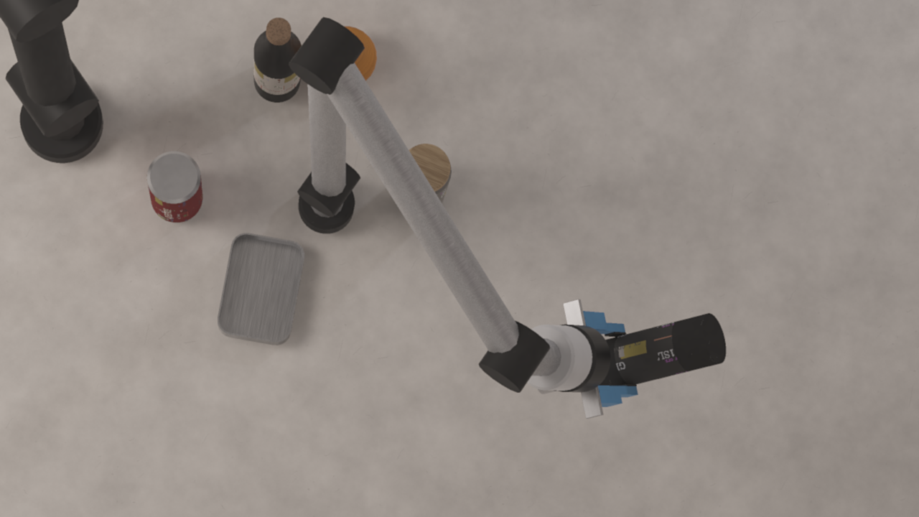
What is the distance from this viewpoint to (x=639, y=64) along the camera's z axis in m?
3.34

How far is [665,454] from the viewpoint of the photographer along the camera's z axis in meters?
3.24

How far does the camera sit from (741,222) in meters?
3.31

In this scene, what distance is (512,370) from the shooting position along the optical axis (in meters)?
2.73

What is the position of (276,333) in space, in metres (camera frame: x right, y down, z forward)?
(-0.231, 0.095, 3.228)

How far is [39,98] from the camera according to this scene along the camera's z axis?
9.928ft

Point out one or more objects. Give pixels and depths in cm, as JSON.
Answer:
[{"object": "bottle", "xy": [276, 62], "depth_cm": 313.3}, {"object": "can", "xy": [175, 187], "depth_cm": 313.4}]

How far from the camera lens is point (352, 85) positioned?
2613 mm

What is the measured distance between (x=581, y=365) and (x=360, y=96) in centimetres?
42.1

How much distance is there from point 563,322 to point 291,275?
1.158 feet

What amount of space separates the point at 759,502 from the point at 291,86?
79.2cm

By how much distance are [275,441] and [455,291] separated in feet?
1.90

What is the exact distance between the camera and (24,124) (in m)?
3.22

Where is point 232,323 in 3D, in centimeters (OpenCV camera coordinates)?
(-28.6, 8.2, 322.7)

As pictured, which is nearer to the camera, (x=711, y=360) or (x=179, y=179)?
(x=711, y=360)

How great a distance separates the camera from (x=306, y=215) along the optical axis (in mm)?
3229

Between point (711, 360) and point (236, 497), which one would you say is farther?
point (236, 497)
